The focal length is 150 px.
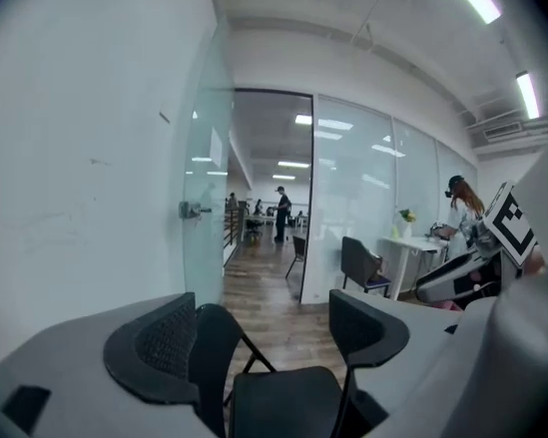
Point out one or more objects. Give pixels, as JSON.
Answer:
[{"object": "chair", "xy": [281, 414]}]

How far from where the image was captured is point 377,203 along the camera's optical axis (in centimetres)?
162.4

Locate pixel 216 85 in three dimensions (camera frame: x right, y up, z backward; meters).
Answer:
(-0.381, 0.932, -0.796)

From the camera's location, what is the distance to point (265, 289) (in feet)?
6.087

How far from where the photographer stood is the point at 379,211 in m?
1.634

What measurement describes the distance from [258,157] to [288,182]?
99.8 centimetres

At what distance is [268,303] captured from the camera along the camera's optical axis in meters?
1.559

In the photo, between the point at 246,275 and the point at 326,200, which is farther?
the point at 246,275

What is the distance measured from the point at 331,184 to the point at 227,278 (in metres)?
1.859

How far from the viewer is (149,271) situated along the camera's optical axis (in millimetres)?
487

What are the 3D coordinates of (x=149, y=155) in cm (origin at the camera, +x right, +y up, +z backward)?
(-48.1, 25.4, -45.2)

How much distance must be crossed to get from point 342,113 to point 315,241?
5.005 feet

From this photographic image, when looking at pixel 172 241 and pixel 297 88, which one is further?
pixel 297 88

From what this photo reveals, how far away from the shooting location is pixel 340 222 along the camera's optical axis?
62.40 inches

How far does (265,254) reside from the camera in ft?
10.969

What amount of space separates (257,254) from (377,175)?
8.840 ft

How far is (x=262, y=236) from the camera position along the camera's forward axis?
403.3 cm

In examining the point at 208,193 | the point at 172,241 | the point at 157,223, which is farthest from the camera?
the point at 208,193
